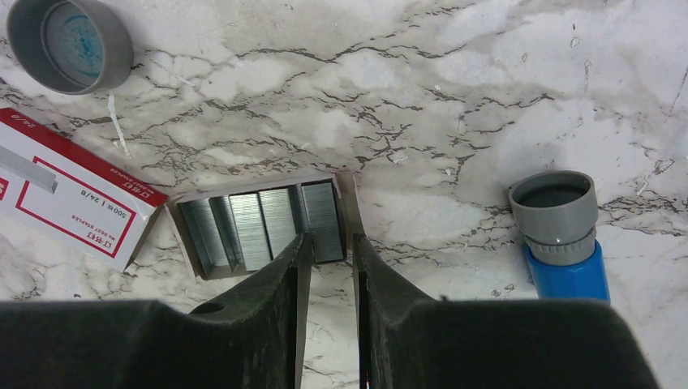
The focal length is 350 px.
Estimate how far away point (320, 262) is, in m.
0.16
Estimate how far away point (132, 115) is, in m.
0.14
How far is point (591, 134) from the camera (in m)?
0.14
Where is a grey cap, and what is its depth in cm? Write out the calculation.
Pixel: (552, 198)
Endpoints: (547, 172), (566, 264)
Apparent size = √((566 - 547)² + (264 - 172)²) = 94 px
True size ≈ 3.8 cm
Distance = focal length · true size / apparent size = 350 · 3.8 / 94 = 14.1 cm
